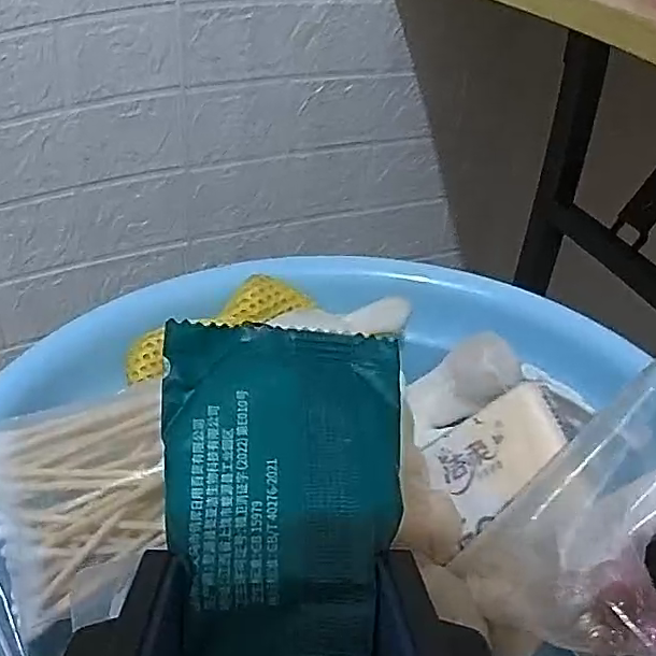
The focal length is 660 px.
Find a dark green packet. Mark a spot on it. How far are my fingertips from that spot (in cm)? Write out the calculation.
Where the fingertips would meet: at (269, 576), depth ≈ 13.1 cm
Dark green packet: at (280, 426), depth ≈ 12.5 cm
Forward = object depth − fingertip depth = 12.5 − 13.1 = -0.6 cm
Right of the fingertips ≈ 0.2 cm
Down from the fingertips ≈ -3.1 cm
Distance = √(forward² + right² + down²) = √((-0.6)² + 0.2² + (-3.1)²) = 3.2 cm
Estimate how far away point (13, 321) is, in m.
0.607
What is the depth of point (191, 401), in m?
0.128
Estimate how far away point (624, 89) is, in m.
0.533
